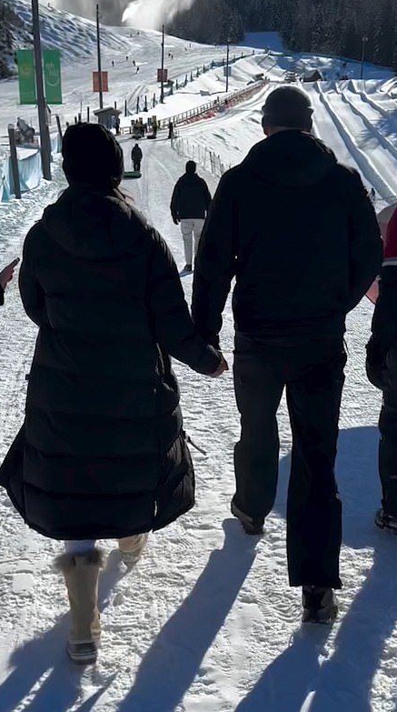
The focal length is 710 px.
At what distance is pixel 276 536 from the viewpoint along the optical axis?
3251 millimetres

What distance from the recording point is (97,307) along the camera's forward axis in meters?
2.21

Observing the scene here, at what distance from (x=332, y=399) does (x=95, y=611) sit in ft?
3.73

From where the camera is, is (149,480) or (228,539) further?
(228,539)

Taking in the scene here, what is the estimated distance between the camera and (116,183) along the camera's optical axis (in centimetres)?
228

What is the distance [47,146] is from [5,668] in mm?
19499

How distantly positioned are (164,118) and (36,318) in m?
54.8

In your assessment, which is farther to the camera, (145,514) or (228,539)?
(228,539)

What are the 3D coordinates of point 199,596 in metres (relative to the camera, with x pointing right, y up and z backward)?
(0.00, -0.97, -2.84)

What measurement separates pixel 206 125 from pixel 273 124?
48.2 metres

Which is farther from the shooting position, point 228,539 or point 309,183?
point 228,539

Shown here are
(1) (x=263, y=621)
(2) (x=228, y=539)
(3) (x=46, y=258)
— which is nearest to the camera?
(3) (x=46, y=258)

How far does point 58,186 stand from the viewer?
19864 mm

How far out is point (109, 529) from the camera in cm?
233

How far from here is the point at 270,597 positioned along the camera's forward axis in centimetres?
282

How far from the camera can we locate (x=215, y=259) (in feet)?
8.23

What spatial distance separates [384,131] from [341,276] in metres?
49.3

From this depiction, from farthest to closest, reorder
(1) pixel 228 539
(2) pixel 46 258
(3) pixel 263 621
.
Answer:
(1) pixel 228 539, (3) pixel 263 621, (2) pixel 46 258

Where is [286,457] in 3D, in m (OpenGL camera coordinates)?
(0.51, -0.59, -4.09)

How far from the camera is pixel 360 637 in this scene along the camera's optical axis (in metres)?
2.59

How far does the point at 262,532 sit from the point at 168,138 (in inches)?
1467

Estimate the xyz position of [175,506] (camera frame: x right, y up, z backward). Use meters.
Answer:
(-0.08, -0.53, -2.50)

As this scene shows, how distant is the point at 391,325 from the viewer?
2.87 metres
